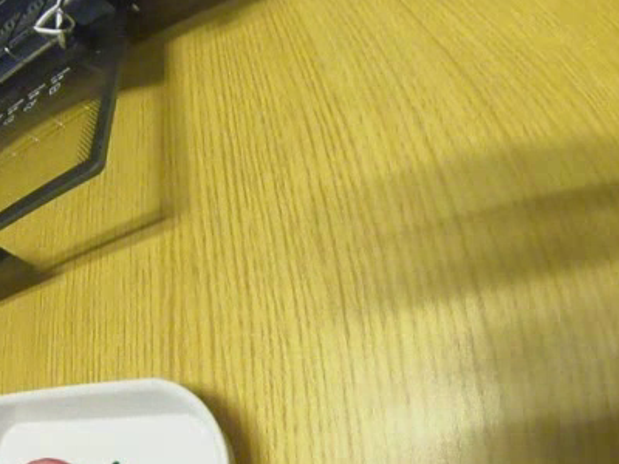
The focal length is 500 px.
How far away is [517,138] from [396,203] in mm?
53

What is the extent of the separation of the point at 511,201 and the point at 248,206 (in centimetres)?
9.5

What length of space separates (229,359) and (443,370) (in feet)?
0.24

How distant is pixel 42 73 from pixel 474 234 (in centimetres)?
23.0

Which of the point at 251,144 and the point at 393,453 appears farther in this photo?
the point at 251,144

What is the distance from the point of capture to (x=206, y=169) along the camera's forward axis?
20.6 centimetres

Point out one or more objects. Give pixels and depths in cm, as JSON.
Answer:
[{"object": "light wooden counter", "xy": [514, 221], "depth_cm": 14.8}]

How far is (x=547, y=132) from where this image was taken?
15.7 cm

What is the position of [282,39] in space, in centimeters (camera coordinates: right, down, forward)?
(-0.7, -11.0, 22.8)

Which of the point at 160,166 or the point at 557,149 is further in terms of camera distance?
the point at 160,166

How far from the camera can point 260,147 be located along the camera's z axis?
0.655ft

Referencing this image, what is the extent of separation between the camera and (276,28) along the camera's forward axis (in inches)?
9.16

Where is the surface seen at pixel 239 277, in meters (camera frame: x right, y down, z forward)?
(-0.025, 0.019, 0.176)

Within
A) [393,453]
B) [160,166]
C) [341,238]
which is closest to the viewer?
[393,453]

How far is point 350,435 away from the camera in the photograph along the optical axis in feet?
0.45

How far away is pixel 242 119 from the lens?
21.1cm

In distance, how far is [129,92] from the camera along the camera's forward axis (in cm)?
25.9

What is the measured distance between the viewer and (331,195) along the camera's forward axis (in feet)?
0.58
